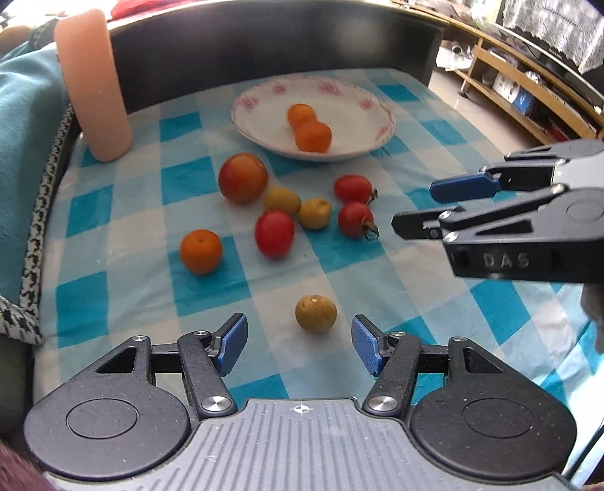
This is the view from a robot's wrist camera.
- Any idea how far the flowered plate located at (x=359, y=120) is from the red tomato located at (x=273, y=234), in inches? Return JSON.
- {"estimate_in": 8.0}
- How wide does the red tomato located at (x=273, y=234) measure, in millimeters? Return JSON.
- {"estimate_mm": 28}
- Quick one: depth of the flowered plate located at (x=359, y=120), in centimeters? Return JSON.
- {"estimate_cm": 30.7}
